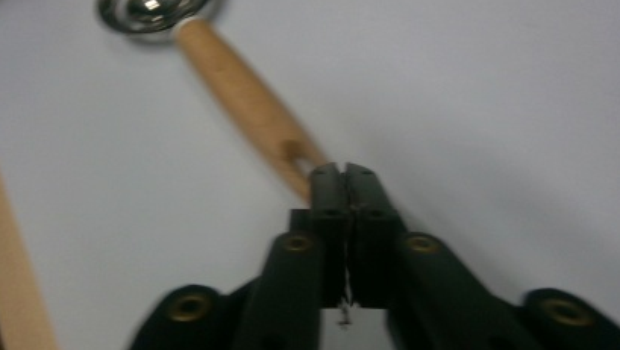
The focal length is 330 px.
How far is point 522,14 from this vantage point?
0.166 m

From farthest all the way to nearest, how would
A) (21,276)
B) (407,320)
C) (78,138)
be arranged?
(78,138) → (21,276) → (407,320)

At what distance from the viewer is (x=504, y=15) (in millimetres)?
167

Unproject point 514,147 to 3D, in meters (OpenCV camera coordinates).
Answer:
(0.083, -0.011, 0.134)

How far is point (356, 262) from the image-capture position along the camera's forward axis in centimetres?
7.7

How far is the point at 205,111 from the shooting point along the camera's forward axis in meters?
0.165

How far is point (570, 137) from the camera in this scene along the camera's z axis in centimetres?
13.3

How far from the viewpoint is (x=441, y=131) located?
0.466 feet

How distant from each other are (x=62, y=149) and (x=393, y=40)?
17.9 cm

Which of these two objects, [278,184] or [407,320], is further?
[278,184]

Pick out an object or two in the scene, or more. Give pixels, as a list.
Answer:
- strainer bowl [149,9]

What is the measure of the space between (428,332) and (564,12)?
18.4 cm

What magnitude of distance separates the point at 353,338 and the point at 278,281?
6.5 centimetres

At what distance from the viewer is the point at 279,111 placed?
0.139 metres

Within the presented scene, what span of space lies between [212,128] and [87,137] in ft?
0.225

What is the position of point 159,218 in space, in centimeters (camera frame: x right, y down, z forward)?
(-6.5, 1.9, 14.2)

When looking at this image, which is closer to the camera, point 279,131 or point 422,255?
point 422,255

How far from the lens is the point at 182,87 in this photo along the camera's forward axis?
0.573 ft
